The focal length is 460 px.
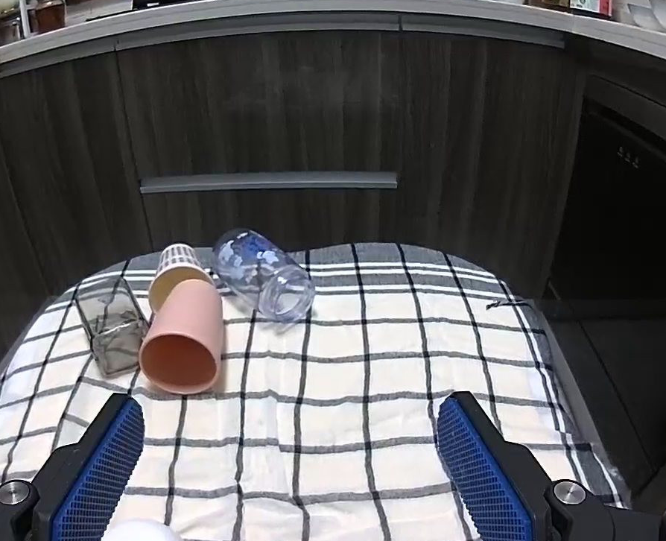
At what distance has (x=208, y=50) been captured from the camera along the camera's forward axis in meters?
0.833

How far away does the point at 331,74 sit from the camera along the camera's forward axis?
86.7 centimetres

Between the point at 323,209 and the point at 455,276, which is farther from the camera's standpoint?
the point at 323,209

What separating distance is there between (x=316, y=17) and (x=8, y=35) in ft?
3.615

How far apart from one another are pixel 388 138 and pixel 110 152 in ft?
2.069

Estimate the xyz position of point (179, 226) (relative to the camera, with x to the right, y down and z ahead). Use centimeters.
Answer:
(-36.6, -10.8, 105.8)

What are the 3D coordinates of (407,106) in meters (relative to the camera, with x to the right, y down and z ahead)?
(0.159, -0.337, 0.903)

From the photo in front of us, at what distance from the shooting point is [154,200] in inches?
40.05

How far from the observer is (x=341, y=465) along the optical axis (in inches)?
13.54

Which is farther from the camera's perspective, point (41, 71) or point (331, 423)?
point (41, 71)

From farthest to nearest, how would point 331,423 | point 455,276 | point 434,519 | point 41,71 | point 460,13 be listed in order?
point 41,71, point 460,13, point 455,276, point 331,423, point 434,519

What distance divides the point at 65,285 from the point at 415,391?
1.134 metres

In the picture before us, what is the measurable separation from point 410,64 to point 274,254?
22.99 inches

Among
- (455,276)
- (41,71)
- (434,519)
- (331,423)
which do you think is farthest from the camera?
(41,71)

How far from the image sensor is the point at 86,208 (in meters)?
1.029

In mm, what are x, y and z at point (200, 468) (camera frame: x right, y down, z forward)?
(-104, 160, 335)

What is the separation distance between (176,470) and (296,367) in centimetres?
15.5

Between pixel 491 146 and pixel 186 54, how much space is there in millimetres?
674

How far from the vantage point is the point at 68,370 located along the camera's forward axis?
41.7cm

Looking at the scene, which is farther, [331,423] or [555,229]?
[555,229]

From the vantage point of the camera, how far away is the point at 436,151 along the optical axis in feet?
3.129

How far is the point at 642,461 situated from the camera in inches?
24.36

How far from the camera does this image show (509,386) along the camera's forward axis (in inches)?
16.13
